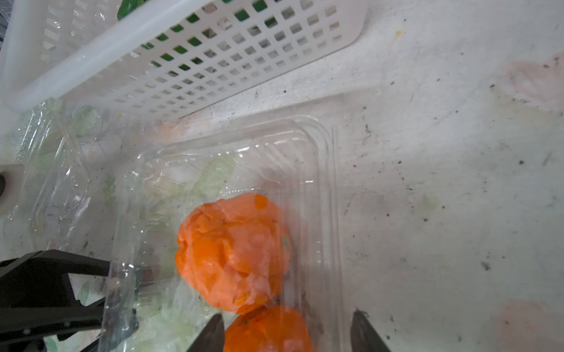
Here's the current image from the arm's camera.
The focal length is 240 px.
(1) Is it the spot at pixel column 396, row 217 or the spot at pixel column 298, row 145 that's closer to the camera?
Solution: the spot at pixel column 396, row 217
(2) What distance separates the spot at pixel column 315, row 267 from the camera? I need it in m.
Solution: approx. 0.153 m
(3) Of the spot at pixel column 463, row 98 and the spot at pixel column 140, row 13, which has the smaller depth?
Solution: the spot at pixel column 140, row 13
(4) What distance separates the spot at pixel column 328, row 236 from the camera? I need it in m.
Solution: approx. 0.154 m
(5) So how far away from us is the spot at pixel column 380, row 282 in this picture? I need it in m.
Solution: approx. 0.136 m
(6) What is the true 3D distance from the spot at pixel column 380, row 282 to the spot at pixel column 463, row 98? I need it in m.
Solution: approx. 0.114 m
